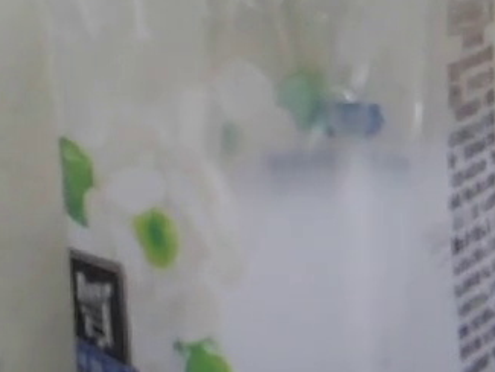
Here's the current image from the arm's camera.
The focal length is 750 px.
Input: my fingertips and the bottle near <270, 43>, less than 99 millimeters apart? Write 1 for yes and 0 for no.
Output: 1
